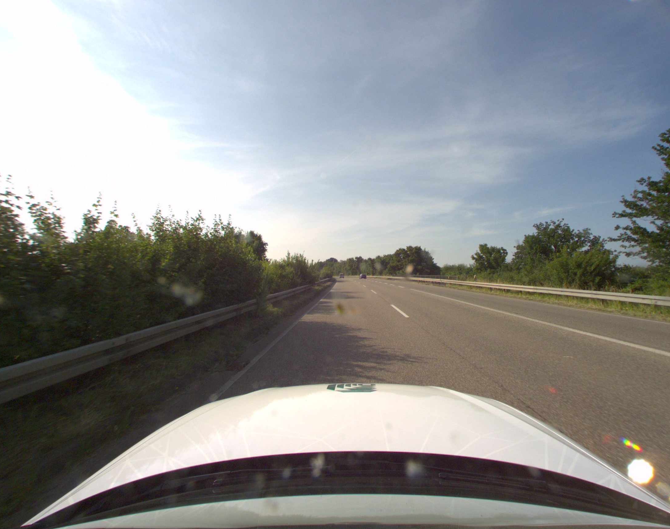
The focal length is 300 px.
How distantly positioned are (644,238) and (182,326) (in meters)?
21.8

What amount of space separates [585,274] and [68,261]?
23044 mm

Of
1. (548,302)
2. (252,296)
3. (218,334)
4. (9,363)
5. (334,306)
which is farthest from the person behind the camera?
(548,302)

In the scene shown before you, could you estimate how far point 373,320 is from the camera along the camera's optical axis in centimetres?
940

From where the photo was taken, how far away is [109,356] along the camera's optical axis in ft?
11.9

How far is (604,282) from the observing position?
17191 millimetres

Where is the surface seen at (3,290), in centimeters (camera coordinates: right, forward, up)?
(-293, 277, -23)

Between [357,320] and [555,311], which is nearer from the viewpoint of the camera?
[357,320]

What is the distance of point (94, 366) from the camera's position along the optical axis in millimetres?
3477

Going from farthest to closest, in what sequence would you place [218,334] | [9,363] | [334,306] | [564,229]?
[564,229], [334,306], [218,334], [9,363]

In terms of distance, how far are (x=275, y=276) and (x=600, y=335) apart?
36.1ft

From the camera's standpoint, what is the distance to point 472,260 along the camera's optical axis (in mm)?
34785

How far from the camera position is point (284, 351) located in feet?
19.3

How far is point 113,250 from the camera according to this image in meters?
4.21

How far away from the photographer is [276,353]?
18.9ft

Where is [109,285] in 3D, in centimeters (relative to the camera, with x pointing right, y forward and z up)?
(-269, 369, -26)

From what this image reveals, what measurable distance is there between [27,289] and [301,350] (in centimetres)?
410

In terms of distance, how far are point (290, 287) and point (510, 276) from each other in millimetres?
22294

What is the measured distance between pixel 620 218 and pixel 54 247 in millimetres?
25484

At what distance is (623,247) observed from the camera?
61.6ft

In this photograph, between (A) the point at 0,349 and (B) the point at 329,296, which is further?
(B) the point at 329,296

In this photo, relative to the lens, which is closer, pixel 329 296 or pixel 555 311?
pixel 555 311

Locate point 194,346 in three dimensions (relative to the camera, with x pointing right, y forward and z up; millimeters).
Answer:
(-2547, 5506, -1489)
